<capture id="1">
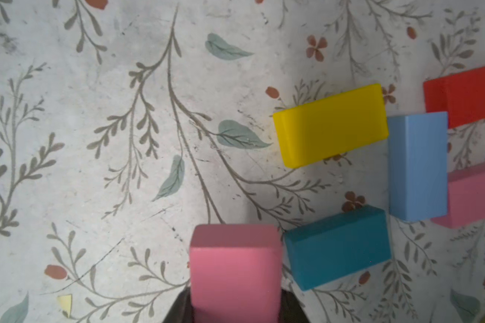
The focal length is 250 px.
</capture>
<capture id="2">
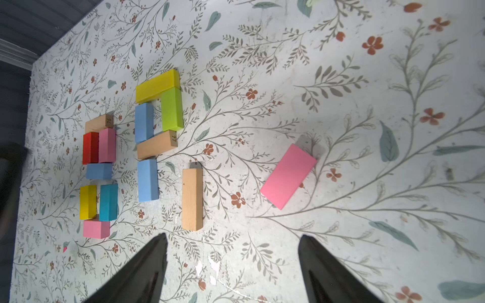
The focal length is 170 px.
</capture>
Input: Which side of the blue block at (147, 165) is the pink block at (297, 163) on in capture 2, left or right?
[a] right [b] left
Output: a
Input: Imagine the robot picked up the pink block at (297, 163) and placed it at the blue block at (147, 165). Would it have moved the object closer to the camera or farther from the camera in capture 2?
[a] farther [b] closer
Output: a
